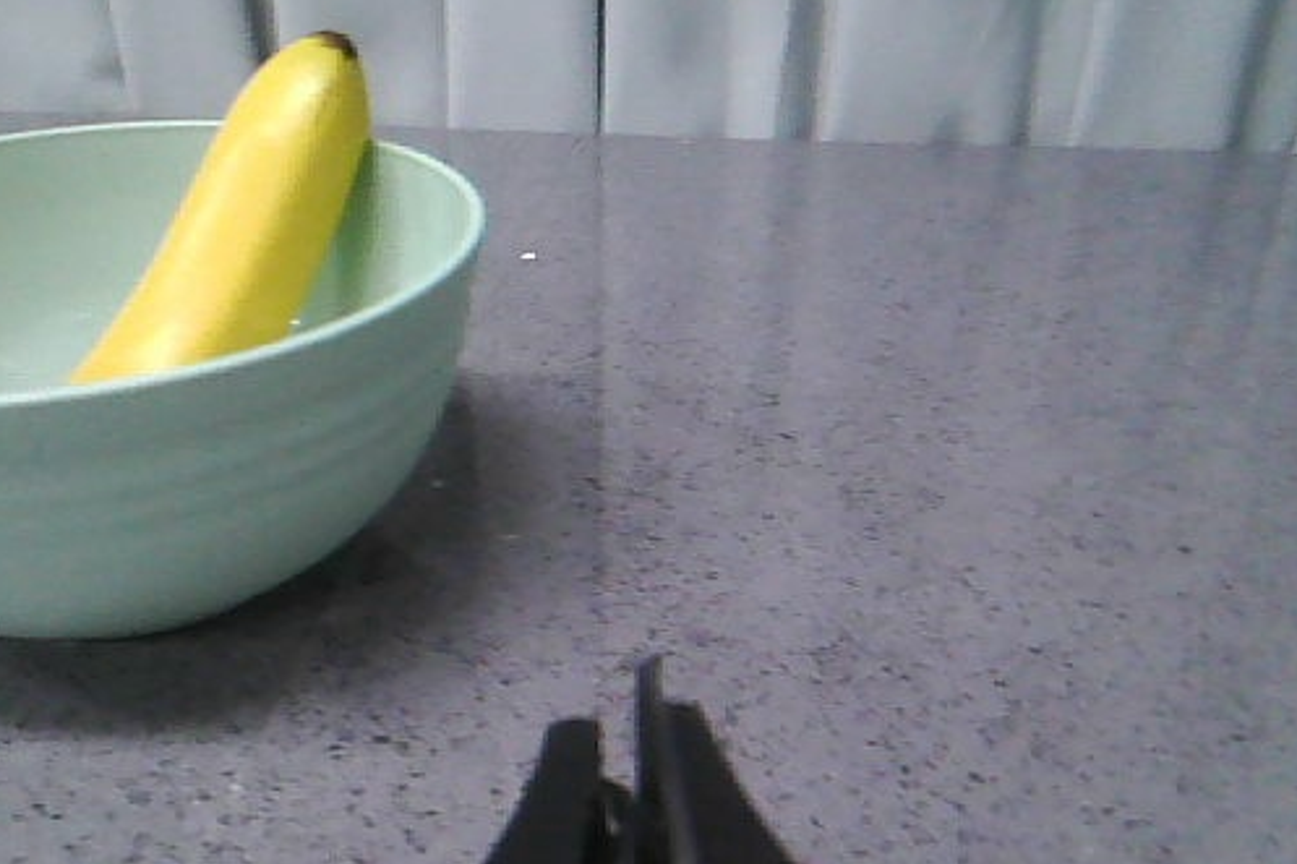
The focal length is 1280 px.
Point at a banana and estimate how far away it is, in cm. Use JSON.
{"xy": [228, 280], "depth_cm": 35.8}
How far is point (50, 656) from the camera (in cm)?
32.6
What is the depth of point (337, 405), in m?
0.279
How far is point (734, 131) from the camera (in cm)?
74.4
